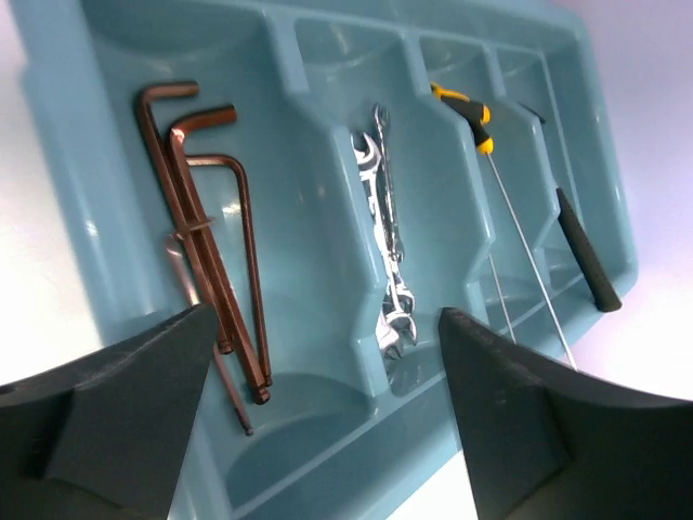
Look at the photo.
Current distance from fingertips to the reddish-brown L-shaped hex key at (224, 114)? Measure in millimetres. Use a full sentence.
The distance from the fingertips to the reddish-brown L-shaped hex key at (224, 114) is 158 millimeters.
how far forward along the tool axis is the silver wrench at (397, 316) relative to the finger tips
Measure in millimetres. Use a full sentence.
Counting only the direction the gripper points, the silver wrench at (397, 316) is ahead of the jaw tips by 95 millimeters.
Right or left: which way to slide the gripper toward the silver wrench at (397, 316)? Use a full sentence.
To line up with the silver wrench at (397, 316), the gripper must shift right.
Relative to my fingertips, how far to the side is the teal plastic tray at (354, 428)? Measure in millimetres. Use a full sentence.
The side offset from the fingertips to the teal plastic tray at (354, 428) works out to 13 millimeters to the right.
